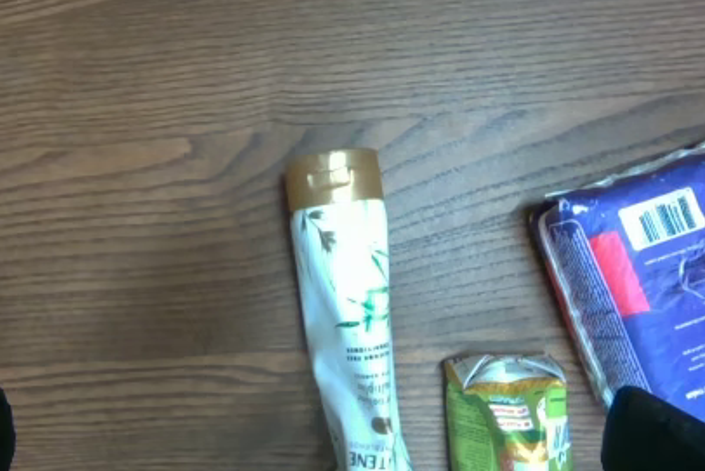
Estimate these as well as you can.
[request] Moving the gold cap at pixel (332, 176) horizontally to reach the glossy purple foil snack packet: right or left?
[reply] right
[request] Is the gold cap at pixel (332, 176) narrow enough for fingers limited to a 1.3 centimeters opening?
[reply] no
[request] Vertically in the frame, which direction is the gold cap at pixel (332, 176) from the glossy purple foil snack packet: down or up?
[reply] up
